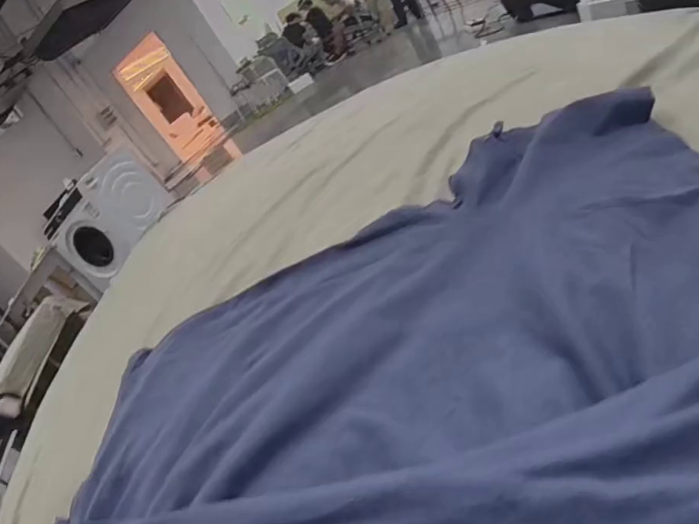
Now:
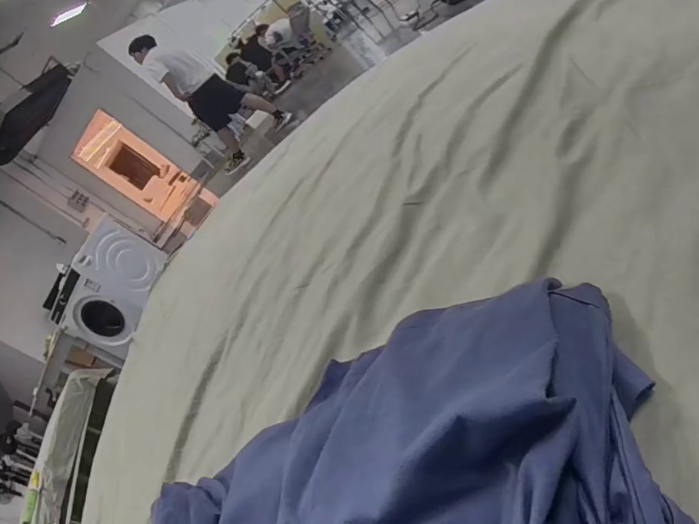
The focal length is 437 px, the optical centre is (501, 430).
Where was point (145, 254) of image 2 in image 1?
[151, 193]
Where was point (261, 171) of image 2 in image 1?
[287, 140]
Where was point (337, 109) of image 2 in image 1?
[377, 99]
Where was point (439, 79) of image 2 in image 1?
[492, 97]
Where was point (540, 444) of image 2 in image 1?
moved
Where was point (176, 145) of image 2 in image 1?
[215, 89]
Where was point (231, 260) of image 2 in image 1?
[224, 234]
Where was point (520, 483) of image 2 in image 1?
moved
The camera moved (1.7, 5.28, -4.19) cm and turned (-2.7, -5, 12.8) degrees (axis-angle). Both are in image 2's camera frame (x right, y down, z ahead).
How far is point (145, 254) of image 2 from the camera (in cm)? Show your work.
Match in image 1: (151, 193)
Lens distortion: too large to triangulate
Estimated depth ≈ 215.3 cm
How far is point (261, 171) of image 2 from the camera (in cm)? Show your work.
Match in image 1: (287, 140)
Lens distortion: too large to triangulate
Estimated depth ≈ 79.5 cm
